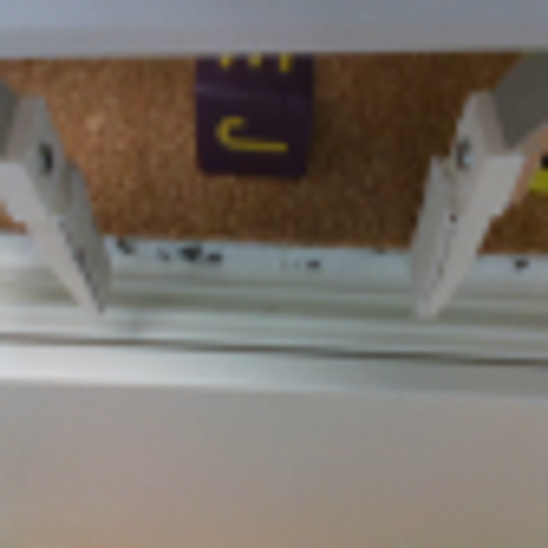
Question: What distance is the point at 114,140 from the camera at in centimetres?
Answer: 23.1 centimeters

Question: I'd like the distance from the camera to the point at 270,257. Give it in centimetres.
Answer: 21.5 centimeters

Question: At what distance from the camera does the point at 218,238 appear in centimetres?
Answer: 20.9 centimeters

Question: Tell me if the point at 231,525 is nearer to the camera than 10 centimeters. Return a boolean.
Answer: false

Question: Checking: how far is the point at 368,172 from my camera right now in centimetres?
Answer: 23.0 centimeters

